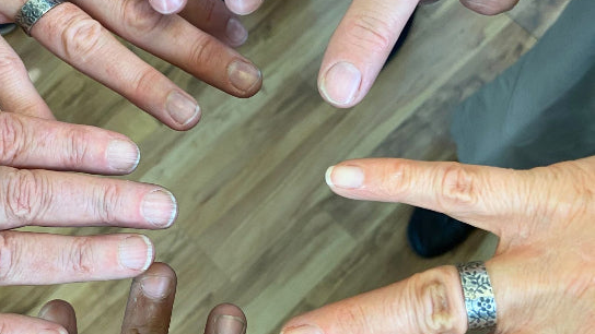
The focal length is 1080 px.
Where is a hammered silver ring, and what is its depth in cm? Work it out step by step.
Pixel: (478, 296)
Edges: (470, 262), (485, 330)
Size in pixels = sqrt((485 - 470)^2 + (330 - 262)^2) = 70 px
Physical size ≈ 2.0 cm
Depth = focal length * physical size / size in pixels = 1080 * 2.0 / 70 = 30.9 cm
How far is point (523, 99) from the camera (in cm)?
40.4
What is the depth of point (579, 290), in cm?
30.3
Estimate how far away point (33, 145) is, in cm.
34.3
